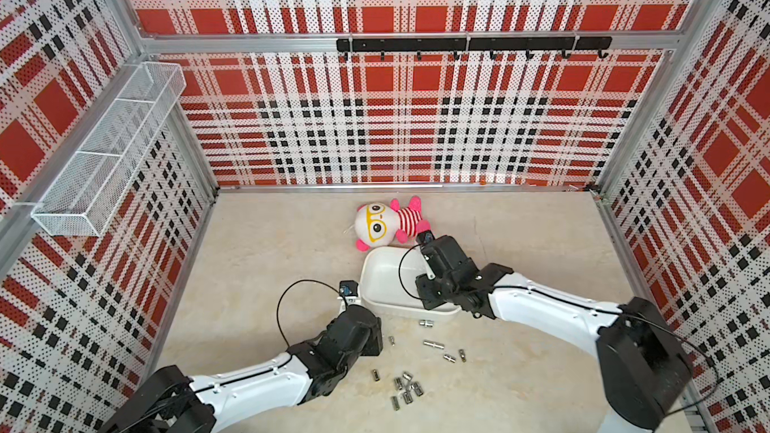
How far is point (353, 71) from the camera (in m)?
0.996
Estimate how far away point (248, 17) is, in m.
0.890
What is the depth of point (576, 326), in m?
0.514
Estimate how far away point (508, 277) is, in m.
0.639
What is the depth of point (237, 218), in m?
1.180
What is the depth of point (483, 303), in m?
0.640
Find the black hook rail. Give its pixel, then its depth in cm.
(382, 45), 89.6 cm
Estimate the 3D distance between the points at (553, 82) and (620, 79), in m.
0.157
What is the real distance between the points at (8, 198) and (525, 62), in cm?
102.4
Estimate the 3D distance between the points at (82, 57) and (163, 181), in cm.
34.4
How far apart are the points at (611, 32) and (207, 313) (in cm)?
112.1
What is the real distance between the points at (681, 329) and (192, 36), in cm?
129.4
